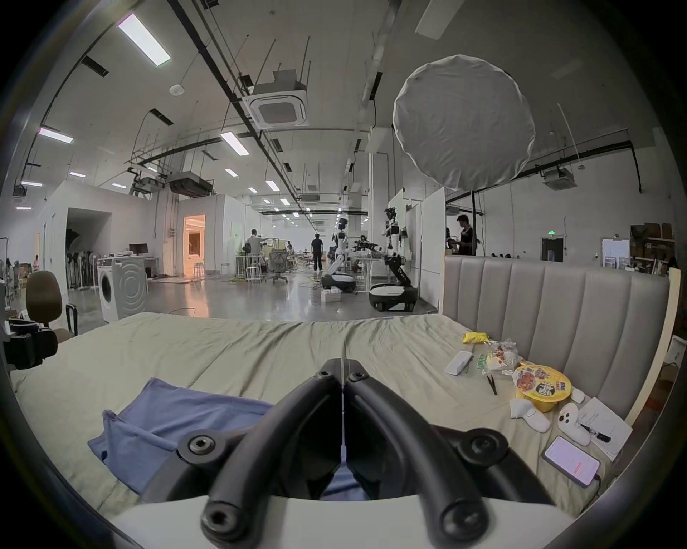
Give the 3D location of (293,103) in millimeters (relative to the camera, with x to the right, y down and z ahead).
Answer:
(-799, -2738, 2415)

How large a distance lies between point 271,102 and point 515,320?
383.2 cm

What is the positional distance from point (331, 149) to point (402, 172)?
8.612 ft

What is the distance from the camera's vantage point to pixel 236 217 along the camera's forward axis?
6863mm

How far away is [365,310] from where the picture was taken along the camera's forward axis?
9.882 feet

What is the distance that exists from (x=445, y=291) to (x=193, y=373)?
48.23 inches

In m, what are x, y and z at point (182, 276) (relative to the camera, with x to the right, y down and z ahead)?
(-5.625, 0.060, 5.658)

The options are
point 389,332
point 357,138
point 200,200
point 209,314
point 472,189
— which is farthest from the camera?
point 200,200

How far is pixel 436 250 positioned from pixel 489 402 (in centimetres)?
270.7

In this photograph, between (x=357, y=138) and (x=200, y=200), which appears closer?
(x=357, y=138)

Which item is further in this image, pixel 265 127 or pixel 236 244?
pixel 236 244

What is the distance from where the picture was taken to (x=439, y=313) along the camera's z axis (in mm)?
1135

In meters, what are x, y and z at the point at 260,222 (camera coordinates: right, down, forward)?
(-3.144, -1.959, 7.100)

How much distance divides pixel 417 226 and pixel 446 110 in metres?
2.98

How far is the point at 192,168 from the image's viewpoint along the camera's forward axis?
523.1 cm

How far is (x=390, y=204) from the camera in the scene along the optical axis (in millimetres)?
4555

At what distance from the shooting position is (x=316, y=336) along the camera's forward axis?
0.84 m

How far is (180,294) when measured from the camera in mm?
3710

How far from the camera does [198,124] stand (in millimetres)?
3461

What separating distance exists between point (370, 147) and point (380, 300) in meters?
3.82

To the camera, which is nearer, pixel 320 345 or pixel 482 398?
pixel 482 398

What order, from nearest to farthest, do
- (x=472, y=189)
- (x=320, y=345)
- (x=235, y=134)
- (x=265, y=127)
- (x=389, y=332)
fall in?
(x=320, y=345) → (x=389, y=332) → (x=472, y=189) → (x=265, y=127) → (x=235, y=134)

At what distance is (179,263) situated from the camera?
586.9 cm
